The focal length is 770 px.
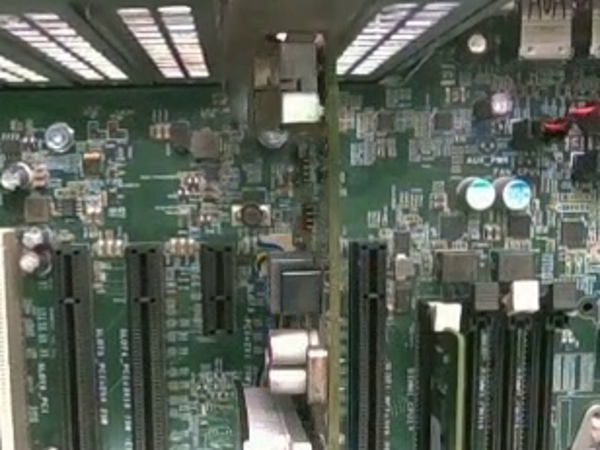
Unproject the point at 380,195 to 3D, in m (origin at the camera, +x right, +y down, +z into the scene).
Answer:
(0.022, -0.008, 0.216)

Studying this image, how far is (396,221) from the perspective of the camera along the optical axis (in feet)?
0.712

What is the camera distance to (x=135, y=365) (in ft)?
0.698

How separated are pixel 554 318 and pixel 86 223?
129mm

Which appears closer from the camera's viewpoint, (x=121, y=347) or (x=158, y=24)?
(x=158, y=24)

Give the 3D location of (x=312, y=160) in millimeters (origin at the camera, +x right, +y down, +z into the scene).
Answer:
(3, -17, 214)

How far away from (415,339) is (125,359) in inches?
3.24

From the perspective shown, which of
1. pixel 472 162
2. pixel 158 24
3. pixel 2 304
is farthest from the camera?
pixel 472 162

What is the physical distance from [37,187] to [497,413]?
14.4 centimetres

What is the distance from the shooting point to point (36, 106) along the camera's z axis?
8.15 inches

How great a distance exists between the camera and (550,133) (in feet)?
0.653

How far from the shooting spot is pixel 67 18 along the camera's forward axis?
4.67 inches

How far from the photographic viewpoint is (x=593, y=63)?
0.716ft

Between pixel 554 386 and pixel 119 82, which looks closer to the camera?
pixel 119 82

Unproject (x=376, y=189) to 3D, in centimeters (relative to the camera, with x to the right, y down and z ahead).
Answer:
(2.1, -0.9, 21.6)

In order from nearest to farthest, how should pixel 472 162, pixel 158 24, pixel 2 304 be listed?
pixel 158 24
pixel 2 304
pixel 472 162

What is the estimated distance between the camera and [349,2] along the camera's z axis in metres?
0.117

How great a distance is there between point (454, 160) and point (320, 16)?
10.1 centimetres

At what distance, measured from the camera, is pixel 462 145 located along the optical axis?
0.712 ft

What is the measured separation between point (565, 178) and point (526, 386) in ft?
0.194

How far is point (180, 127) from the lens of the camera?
0.688 ft

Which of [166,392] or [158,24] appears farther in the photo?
[166,392]

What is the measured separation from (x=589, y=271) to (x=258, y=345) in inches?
3.75
